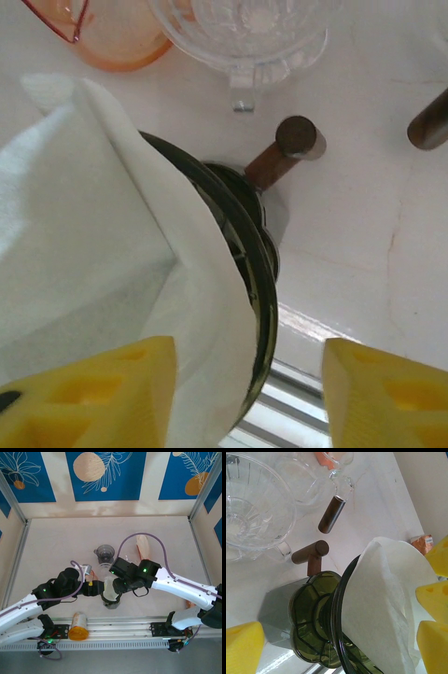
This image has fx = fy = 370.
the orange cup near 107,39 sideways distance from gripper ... 0.10 m left
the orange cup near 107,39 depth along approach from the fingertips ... 0.23 m
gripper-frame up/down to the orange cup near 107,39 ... 0.07 m up
